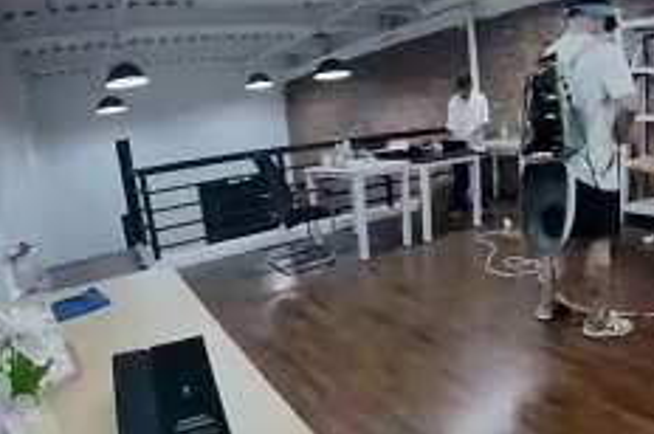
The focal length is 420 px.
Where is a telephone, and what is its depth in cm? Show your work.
Location: (176, 395)
Edges: (117, 415), (219, 391)
Span in the image = sqrt((219 - 117)**2 + (415 - 391)**2) = 105 px
Real span ~ 11.7 cm
Distance from the camera = focal length * real span / span in the image = 420 * 11.7 / 105 = 46.8 cm
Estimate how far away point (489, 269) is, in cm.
287.3
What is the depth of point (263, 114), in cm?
582.4
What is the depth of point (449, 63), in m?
5.05
